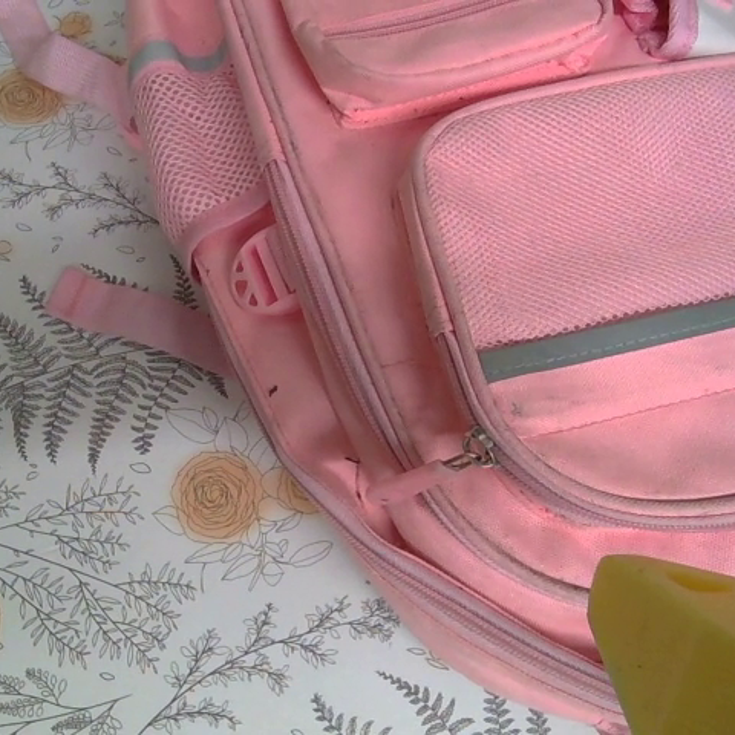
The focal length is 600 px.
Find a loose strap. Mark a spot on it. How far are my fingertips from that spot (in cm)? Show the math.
Where the fingertips would meet: pixel (292, 586), depth: about 9.4 cm
Loose strap: pixel (130, 314), depth: about 28.5 cm
Ahead = object depth - fingertip depth = 28.5 - 9.4 = 19.1 cm
Right of the fingertips: about -7.3 cm
Down from the fingertips: about -6.0 cm
Total distance = sqrt(ahead^2 + right^2 + down^2) = sqrt(19.1^2 + (-7.3)^2 + (-6.0)^2) = 21.3 cm
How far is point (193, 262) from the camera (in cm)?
24.8
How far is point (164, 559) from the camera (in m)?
0.255
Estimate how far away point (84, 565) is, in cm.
25.0
